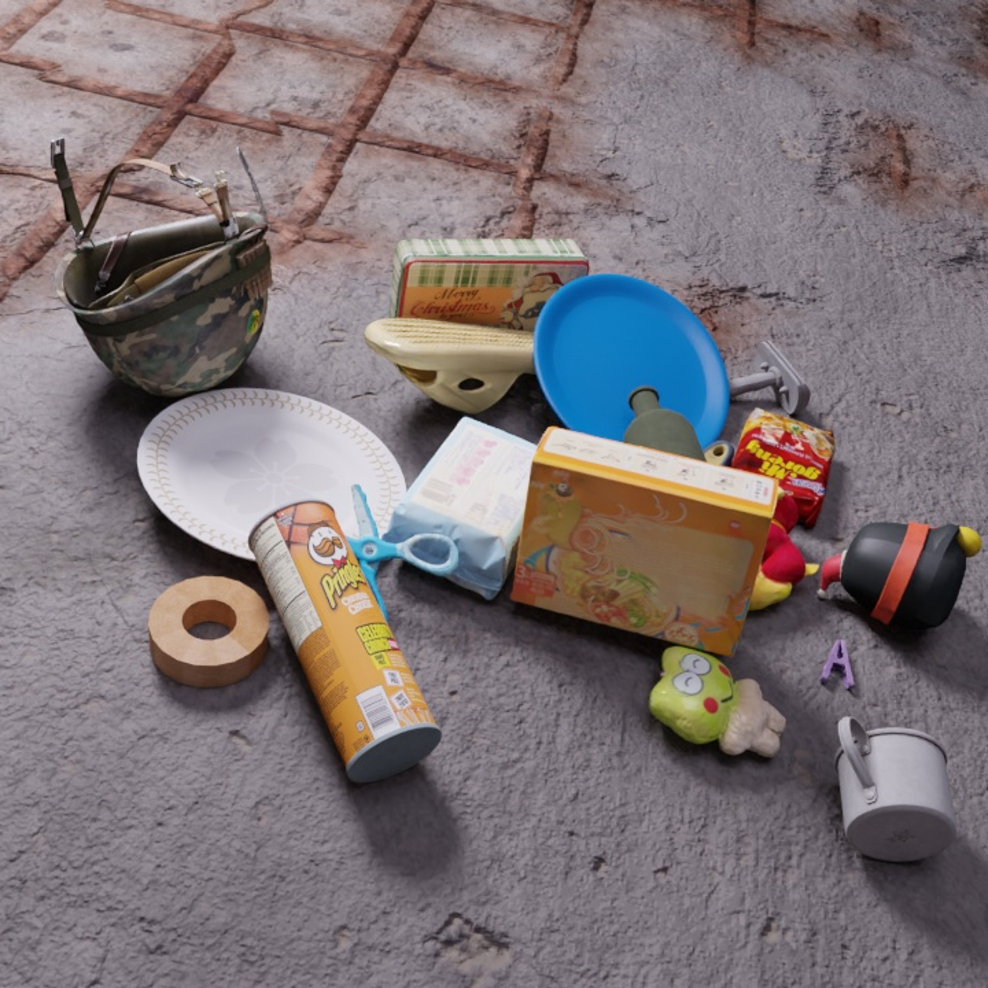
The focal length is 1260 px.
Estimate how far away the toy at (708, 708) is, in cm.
101.9
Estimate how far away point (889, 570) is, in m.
1.085
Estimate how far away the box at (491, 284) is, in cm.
133.8
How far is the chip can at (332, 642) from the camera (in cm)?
97.0
